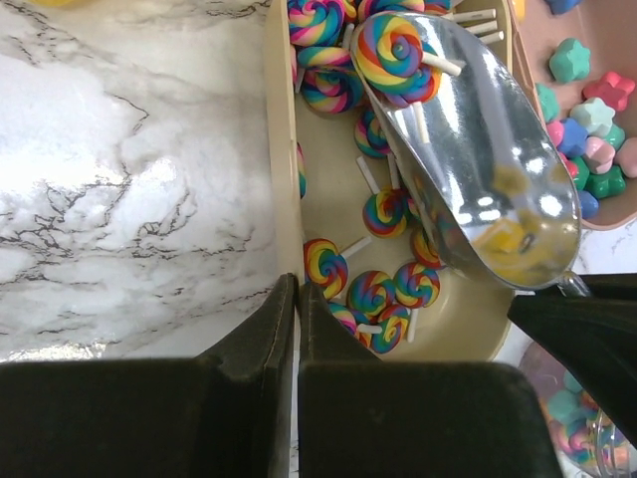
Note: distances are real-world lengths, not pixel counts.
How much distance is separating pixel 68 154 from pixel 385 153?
135 millimetres

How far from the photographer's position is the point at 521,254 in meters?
0.144

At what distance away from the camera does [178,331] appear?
0.561ft

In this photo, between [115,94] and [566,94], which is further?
[566,94]

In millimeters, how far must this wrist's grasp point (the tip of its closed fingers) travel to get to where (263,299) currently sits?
40

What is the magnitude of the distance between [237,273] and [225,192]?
37 mm

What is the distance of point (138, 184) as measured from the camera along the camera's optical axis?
16.1cm

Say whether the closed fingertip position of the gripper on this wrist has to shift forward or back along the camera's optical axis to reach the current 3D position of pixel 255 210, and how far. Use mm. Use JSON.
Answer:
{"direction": "forward", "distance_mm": 29}

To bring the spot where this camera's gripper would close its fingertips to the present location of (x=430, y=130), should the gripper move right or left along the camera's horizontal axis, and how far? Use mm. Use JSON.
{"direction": "right", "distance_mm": 47}

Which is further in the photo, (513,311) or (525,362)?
(525,362)

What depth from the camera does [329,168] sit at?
18.3 cm

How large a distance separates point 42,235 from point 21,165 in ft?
0.090

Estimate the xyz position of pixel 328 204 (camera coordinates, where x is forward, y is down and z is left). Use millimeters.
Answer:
(184, -18, -4)

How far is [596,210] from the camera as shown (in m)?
0.212

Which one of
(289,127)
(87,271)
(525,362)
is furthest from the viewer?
(525,362)

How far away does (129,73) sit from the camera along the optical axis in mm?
157

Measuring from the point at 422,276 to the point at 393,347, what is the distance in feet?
0.125

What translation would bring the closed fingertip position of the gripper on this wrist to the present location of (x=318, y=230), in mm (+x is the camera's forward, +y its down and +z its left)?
(34, -25, -5)

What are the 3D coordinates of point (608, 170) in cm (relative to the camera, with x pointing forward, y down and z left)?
(22.5, -4.3, -16.8)

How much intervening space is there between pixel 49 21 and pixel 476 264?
0.182 meters

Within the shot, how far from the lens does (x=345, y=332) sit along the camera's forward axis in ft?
0.304

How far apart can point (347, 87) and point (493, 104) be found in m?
0.060

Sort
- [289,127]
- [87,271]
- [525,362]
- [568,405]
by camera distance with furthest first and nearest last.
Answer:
[525,362]
[568,405]
[87,271]
[289,127]

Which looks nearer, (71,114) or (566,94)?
(71,114)

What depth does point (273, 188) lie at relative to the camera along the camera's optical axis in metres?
0.180

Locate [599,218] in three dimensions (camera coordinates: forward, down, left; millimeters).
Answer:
(208, -14, -150)

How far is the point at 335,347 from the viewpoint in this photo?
8.3cm
